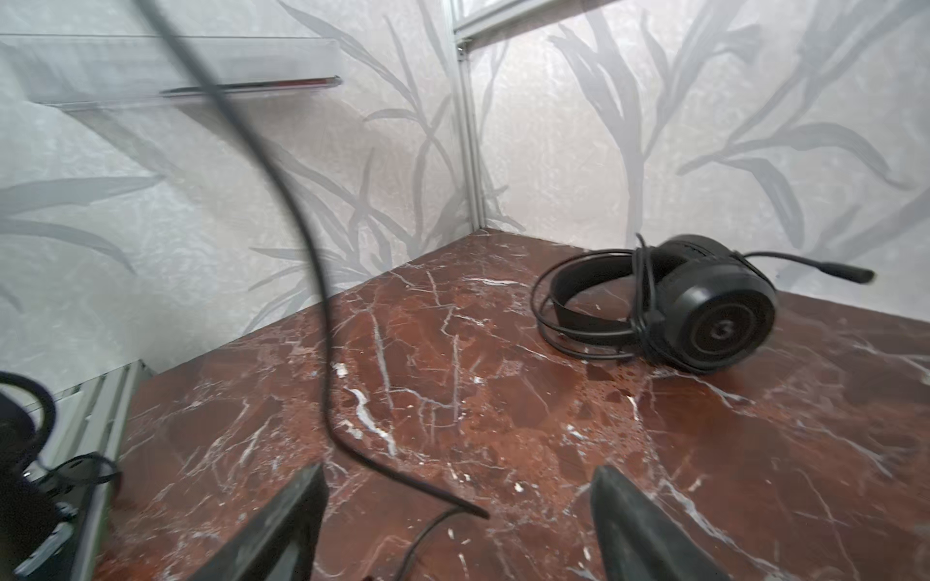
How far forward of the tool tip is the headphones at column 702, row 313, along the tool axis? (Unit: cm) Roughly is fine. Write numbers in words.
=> nineteen centimetres
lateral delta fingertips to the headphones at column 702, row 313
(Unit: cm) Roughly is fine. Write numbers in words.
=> right by twenty-two centimetres
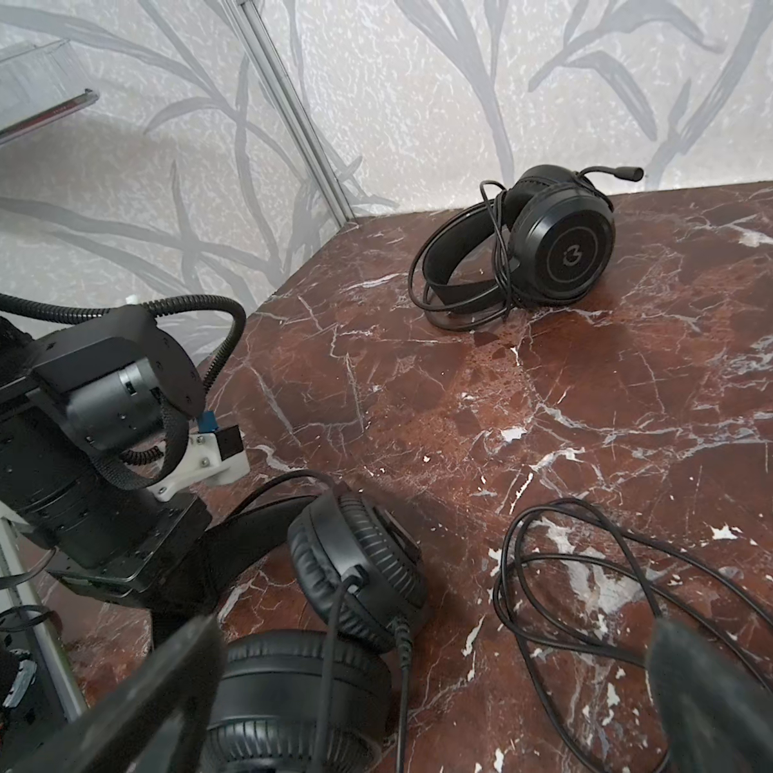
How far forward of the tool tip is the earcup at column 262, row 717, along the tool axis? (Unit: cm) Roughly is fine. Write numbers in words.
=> five centimetres
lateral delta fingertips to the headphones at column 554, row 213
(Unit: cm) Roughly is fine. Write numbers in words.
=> right by twelve centimetres
